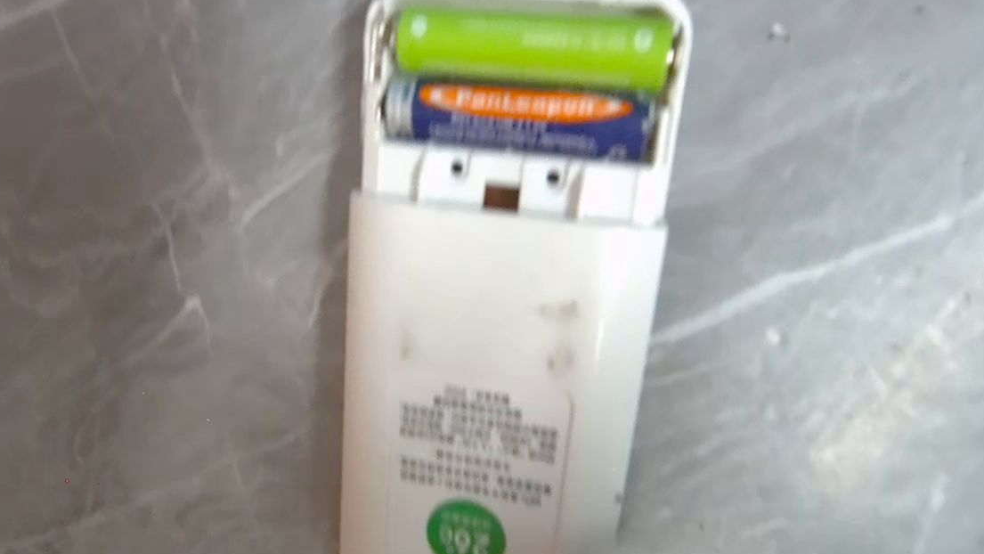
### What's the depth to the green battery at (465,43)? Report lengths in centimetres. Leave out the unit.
10

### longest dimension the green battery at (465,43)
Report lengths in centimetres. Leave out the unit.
4

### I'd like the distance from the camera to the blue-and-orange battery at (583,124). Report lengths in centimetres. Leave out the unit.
10

